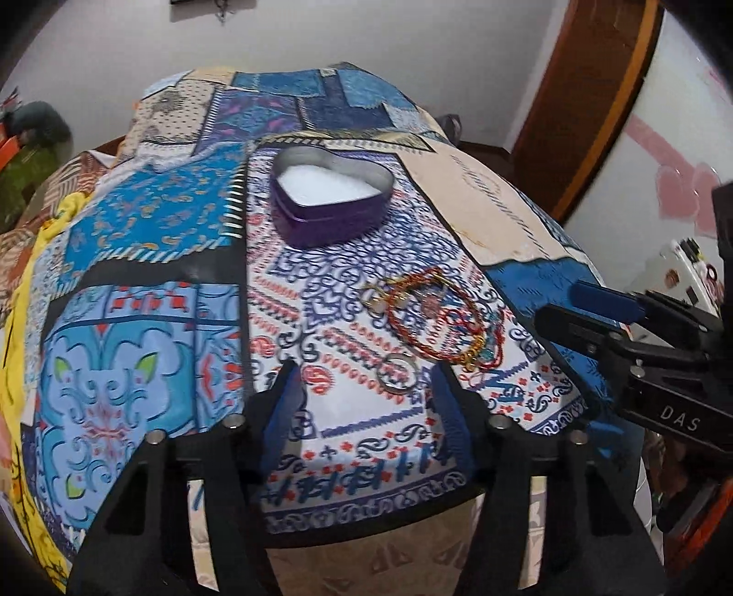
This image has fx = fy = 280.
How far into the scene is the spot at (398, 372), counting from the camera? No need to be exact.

6 inches.

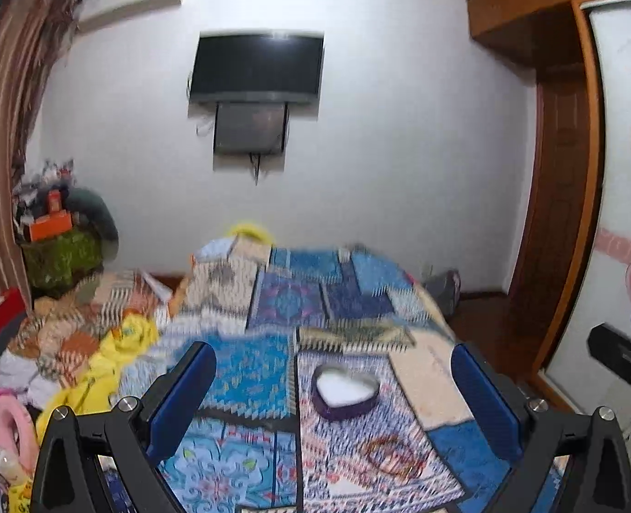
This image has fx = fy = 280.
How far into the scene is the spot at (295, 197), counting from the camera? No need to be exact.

64 inches.

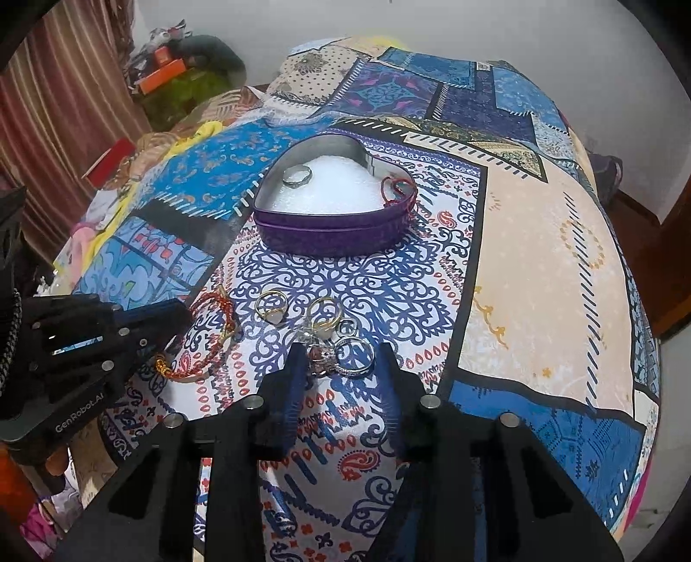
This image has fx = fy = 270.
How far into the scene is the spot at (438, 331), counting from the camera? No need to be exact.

5 inches.

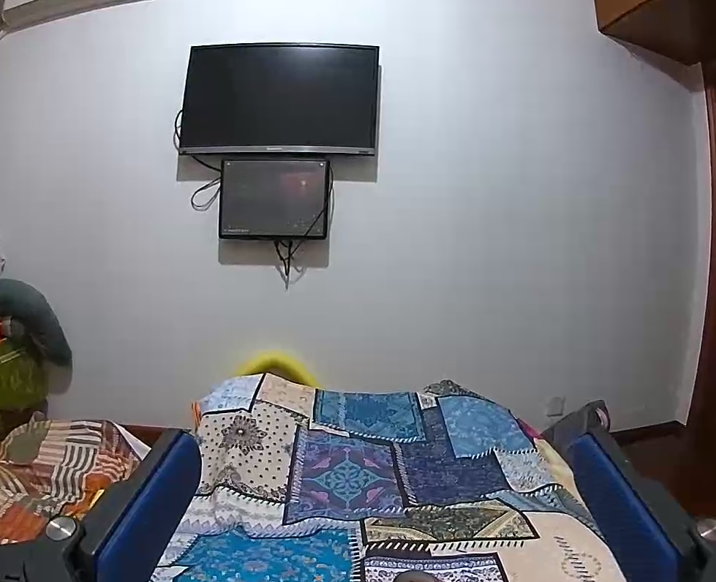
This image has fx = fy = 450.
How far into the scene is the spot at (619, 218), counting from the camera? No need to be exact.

70 inches.

